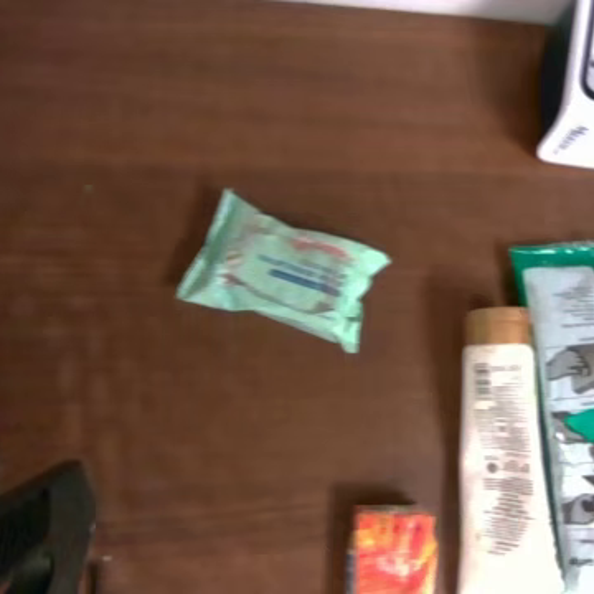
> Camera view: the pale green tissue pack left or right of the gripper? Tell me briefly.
Measured against the claw, the pale green tissue pack lies left.
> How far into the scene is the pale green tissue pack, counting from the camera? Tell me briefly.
The pale green tissue pack is at a depth of 36.1 centimeters.
